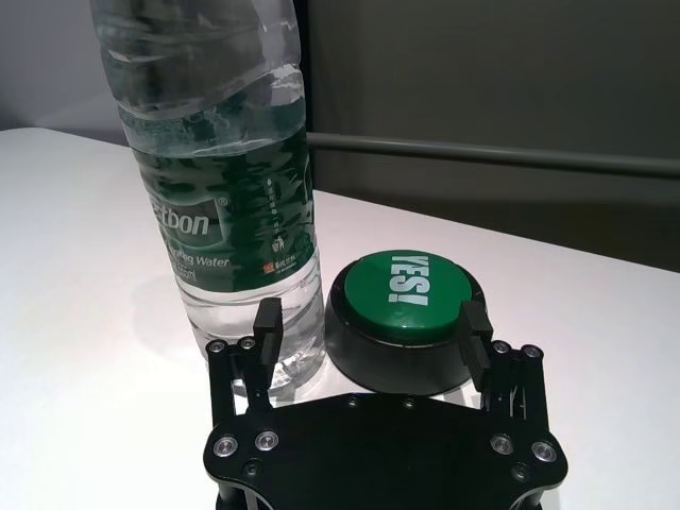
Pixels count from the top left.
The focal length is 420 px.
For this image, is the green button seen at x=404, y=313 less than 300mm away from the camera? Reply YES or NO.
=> YES
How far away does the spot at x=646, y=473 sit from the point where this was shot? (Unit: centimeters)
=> 16.9cm
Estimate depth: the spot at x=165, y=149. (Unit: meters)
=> 0.113m
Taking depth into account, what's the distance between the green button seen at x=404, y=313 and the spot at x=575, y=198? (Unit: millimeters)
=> 694mm
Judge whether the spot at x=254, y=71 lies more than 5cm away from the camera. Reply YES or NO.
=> YES
